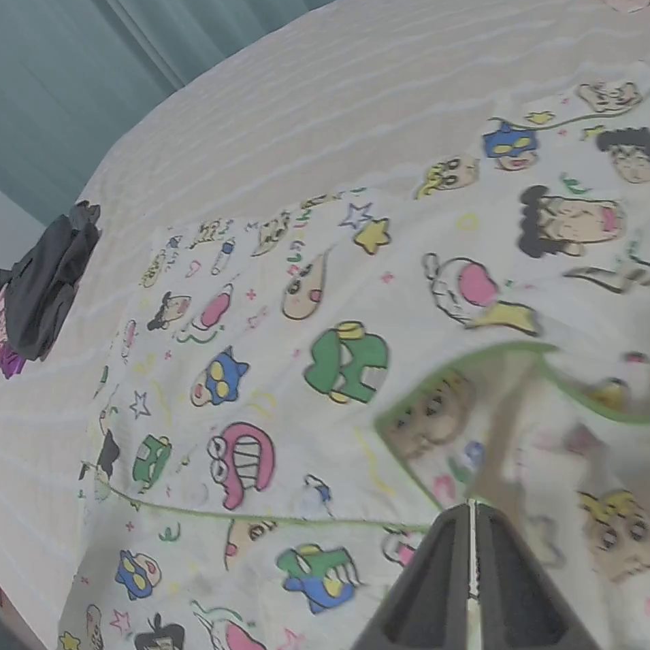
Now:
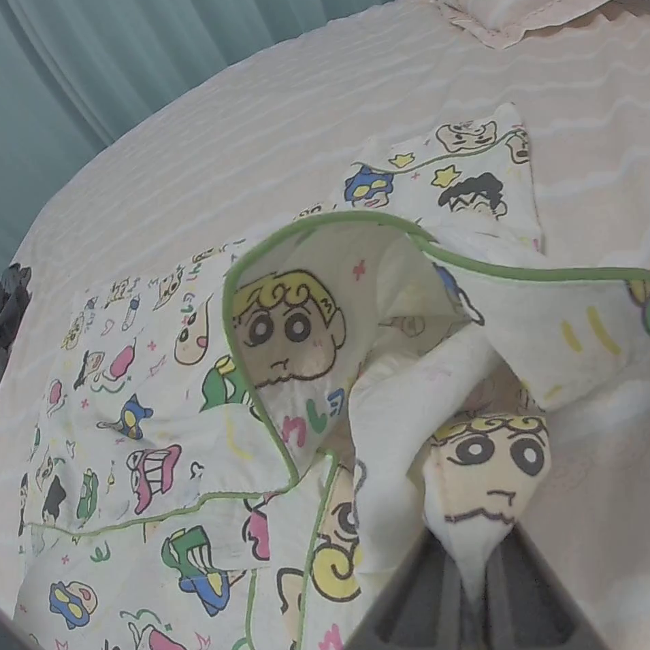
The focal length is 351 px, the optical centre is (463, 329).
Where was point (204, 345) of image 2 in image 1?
[317, 299]
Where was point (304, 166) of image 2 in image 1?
[423, 114]
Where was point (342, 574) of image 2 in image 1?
hidden
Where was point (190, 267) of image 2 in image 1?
[298, 213]
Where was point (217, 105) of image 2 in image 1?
[304, 48]
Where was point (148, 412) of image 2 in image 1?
[243, 367]
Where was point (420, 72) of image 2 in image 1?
[541, 27]
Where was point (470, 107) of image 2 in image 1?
[608, 71]
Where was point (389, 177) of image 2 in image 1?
[532, 134]
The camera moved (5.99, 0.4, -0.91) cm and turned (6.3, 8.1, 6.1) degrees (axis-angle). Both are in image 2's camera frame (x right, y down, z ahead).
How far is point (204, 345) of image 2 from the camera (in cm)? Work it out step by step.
In image 1: (317, 299)
Lens distortion: too large to triangulate
Depth: about 20.7 cm
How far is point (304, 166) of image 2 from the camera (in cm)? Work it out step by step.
In image 1: (423, 114)
Lens distortion: too large to triangulate
Depth: about 31.3 cm
